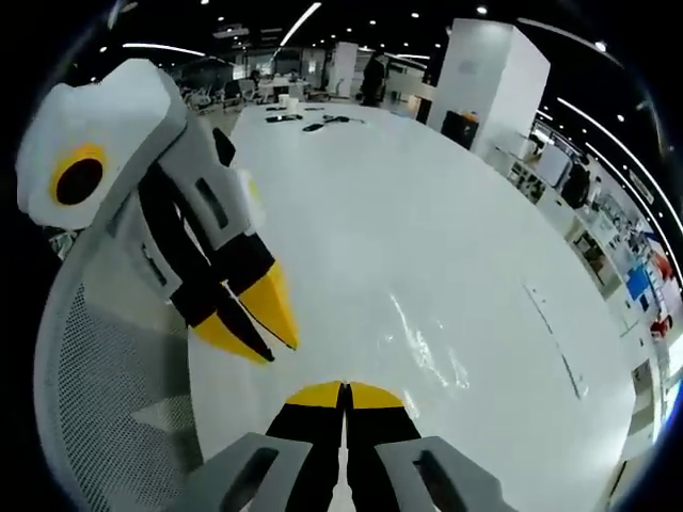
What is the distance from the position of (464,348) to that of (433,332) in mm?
53

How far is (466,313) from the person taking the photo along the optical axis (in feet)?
0.987

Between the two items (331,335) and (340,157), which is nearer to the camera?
(331,335)

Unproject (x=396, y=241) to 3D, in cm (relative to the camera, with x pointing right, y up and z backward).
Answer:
(9.2, 5.5, -37.3)

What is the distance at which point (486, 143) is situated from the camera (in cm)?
160.4

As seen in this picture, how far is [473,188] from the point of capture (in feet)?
2.033

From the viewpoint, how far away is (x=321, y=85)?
426.5 cm

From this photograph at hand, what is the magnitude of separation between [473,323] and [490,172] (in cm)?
94.4

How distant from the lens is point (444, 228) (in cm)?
42.7

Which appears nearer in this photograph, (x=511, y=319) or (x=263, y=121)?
(x=511, y=319)

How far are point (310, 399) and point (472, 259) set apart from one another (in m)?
0.404

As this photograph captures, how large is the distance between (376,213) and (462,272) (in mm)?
194

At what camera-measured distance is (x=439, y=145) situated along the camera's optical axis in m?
0.899

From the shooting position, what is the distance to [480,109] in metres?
1.413

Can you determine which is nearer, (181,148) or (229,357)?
(181,148)

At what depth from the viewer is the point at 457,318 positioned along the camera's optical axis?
0.958 ft

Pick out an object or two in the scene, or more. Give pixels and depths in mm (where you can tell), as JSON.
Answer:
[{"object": "white table", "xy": [428, 181], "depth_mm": 562}, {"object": "clear plastic zip bag", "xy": [429, 348]}]

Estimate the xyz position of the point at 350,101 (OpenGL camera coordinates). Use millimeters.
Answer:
(197, 4230, -4345)
